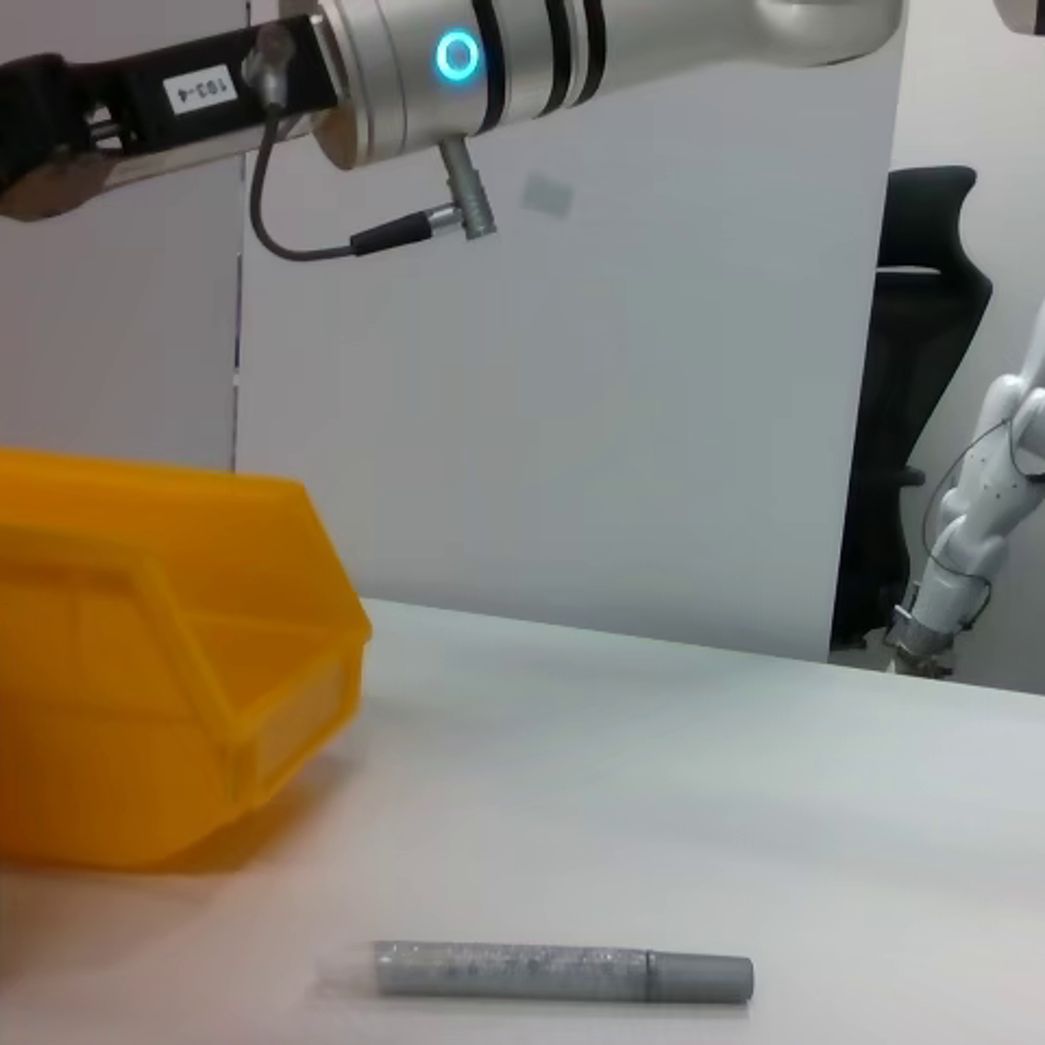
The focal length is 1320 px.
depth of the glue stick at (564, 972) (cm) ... 39.5
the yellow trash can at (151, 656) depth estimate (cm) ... 43.1
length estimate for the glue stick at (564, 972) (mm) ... 130
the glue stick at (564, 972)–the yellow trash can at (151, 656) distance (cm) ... 16.5
